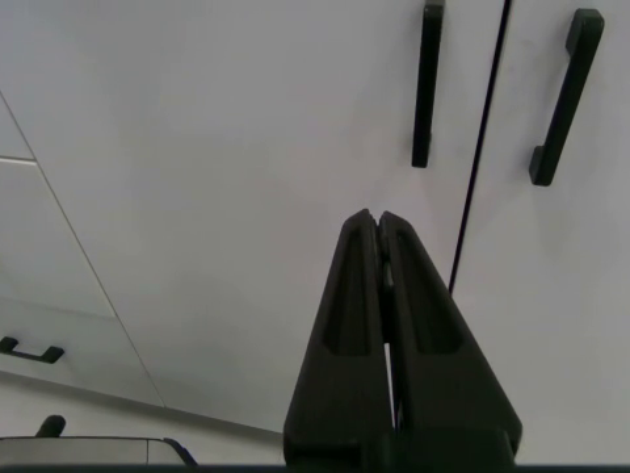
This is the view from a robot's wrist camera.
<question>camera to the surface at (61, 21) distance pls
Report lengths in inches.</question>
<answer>Roughly 12 in</answer>
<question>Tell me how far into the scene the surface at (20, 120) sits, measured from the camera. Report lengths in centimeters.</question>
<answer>Roughly 38 cm</answer>
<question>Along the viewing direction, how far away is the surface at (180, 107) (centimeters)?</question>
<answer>Roughly 32 cm</answer>
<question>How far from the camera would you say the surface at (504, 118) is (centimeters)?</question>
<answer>Roughly 26 cm</answer>
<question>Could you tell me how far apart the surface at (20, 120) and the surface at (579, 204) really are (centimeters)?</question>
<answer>Roughly 44 cm</answer>
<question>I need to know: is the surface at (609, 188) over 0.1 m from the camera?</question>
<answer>Yes</answer>
